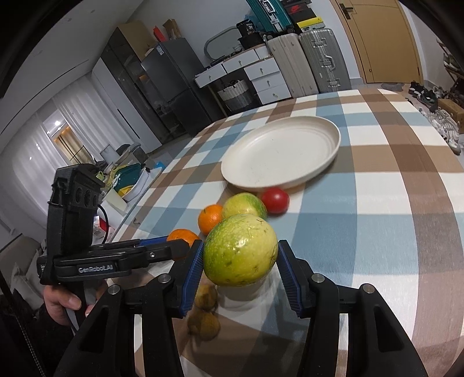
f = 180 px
(1) How far is it from the cream plate at 287,151 over to the red fruit at 274,198? In inches, please. Digits only.
Solution: 5.0
(2) What's the camera depth reading for the green fruit at 240,248? In inches, please. Digits only.
Solution: 3.9
(3) the green fruit at 240,248 how wide
In inches, please. Digits only.
Solution: 1.9
